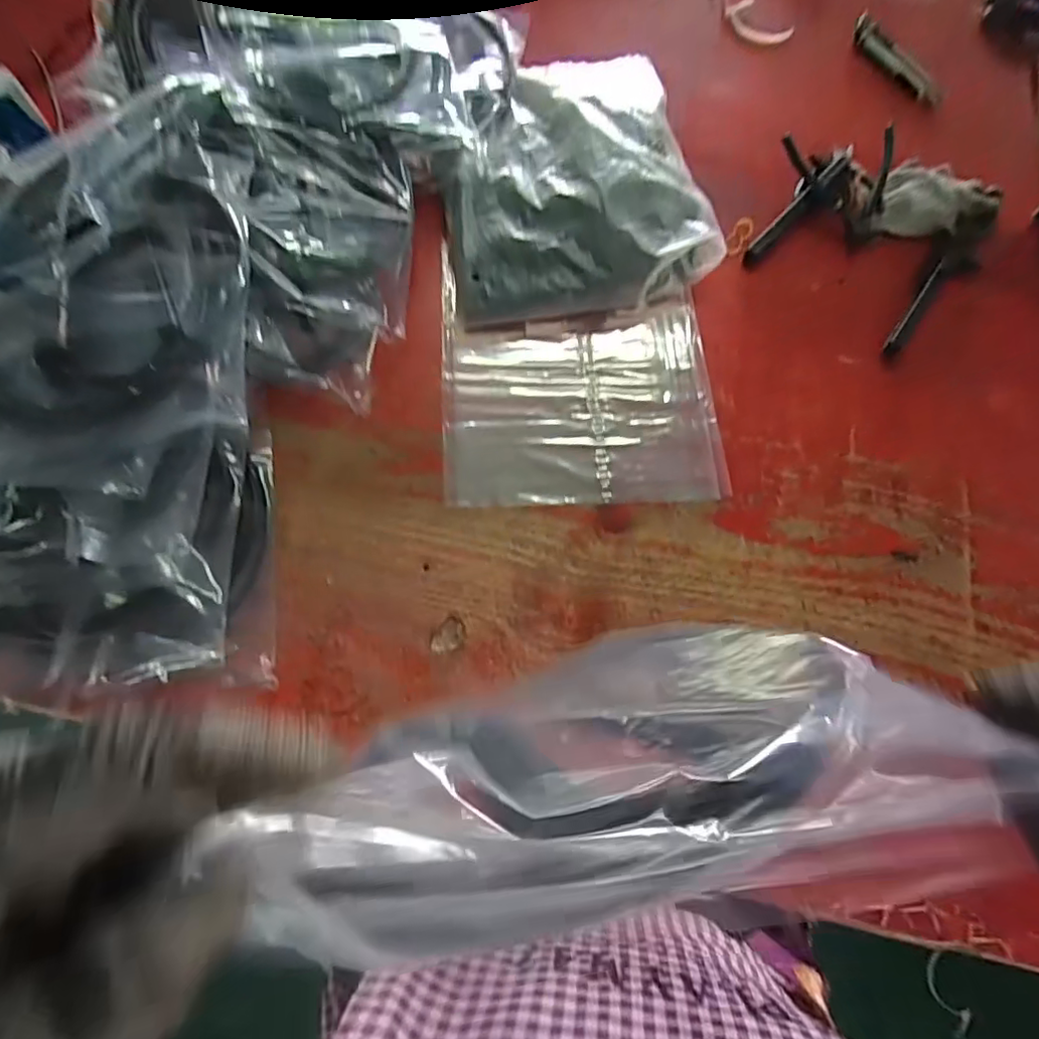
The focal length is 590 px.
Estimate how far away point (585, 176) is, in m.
0.621
